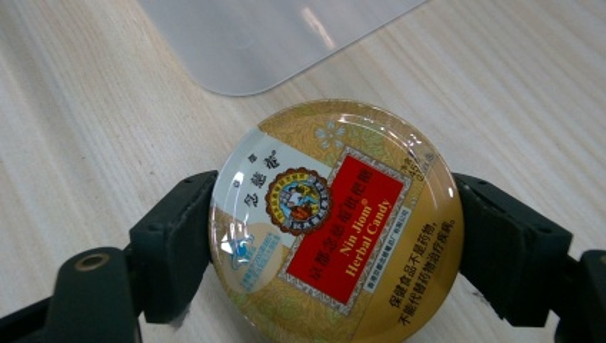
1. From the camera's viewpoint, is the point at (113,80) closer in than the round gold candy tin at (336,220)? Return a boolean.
False
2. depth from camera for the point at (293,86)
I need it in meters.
0.133 meters
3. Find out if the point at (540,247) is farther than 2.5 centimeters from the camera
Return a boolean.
True
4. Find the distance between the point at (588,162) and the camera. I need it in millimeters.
128 millimeters
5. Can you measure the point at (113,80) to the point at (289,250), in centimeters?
11.3 centimeters
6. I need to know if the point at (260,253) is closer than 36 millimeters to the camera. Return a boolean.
False
